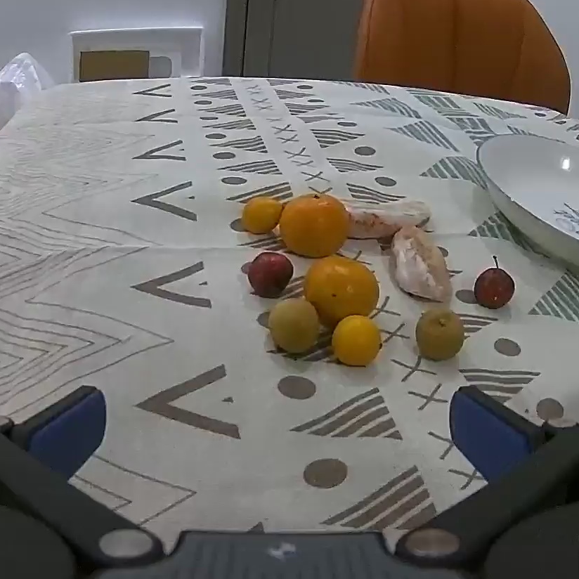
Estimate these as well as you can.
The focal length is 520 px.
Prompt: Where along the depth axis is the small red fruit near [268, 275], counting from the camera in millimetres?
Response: approximately 285 mm

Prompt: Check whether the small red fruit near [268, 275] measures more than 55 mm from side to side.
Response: nope

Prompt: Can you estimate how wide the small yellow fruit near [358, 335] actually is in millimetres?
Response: approximately 24 mm

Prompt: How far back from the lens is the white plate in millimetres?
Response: approximately 427 mm

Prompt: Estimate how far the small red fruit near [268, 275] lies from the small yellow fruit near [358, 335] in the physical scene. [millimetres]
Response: approximately 63 mm

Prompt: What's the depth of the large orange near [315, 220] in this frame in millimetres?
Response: approximately 315 mm

